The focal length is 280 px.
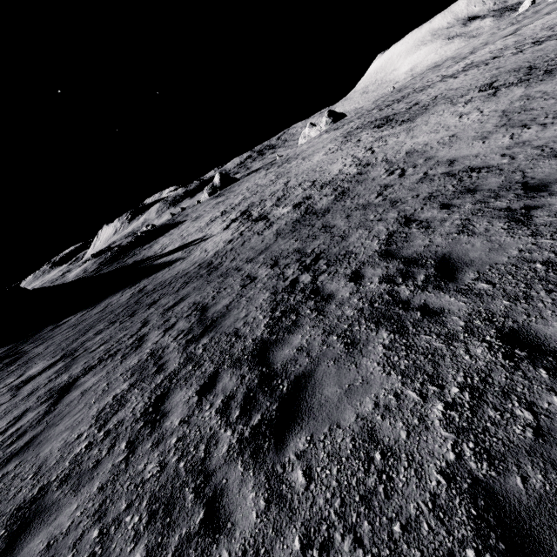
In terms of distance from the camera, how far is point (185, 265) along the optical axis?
17.8m

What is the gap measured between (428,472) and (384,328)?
2.35m

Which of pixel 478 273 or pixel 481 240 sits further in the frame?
pixel 481 240

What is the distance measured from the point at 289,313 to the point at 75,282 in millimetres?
41546

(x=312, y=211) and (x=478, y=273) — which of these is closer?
(x=478, y=273)

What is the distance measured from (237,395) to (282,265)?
5.86m

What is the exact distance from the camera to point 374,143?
1012 inches

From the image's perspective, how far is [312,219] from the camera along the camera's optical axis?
14188 millimetres

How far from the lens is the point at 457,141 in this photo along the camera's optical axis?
1420cm

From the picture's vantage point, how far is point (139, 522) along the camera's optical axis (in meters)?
3.28

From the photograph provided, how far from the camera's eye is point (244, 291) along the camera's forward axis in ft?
29.7

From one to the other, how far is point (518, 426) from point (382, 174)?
15355 millimetres

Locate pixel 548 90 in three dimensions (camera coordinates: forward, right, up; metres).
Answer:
(13.95, 13.54, 9.40)

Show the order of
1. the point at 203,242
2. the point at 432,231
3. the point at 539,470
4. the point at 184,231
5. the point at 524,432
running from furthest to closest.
the point at 184,231
the point at 203,242
the point at 432,231
the point at 524,432
the point at 539,470

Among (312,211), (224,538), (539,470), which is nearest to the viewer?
(539,470)

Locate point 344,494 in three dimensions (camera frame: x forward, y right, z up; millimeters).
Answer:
(2719, 641, -2111)

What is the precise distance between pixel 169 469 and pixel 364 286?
4.86m

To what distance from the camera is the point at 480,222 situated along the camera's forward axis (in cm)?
664

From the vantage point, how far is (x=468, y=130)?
14914 mm

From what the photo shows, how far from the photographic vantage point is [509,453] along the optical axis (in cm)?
250

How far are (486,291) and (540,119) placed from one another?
1201 cm

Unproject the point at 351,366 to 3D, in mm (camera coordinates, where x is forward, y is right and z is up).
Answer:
(4219, 1101, -1338)

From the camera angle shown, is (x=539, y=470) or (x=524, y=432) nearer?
(x=539, y=470)
